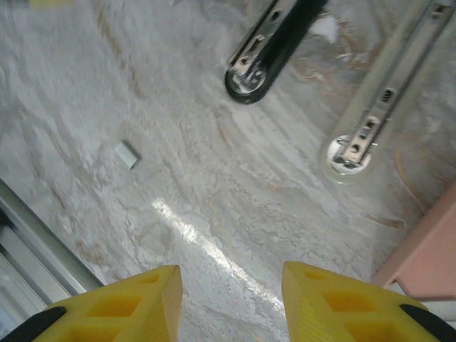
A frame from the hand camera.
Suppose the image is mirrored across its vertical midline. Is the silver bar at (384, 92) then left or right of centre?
left

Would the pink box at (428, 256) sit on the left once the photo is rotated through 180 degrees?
yes

